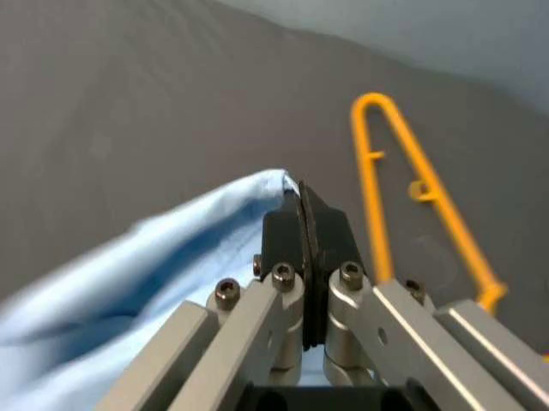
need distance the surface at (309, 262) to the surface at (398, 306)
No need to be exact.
4 centimeters.
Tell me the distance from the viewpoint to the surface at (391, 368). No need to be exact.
7 centimeters.
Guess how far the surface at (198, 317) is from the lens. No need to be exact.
8 centimeters.
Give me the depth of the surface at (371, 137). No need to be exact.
36 centimeters.
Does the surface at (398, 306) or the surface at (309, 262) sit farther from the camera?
The surface at (309, 262).
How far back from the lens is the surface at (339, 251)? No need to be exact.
10 centimeters.
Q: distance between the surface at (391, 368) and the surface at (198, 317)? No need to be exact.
5 centimeters.
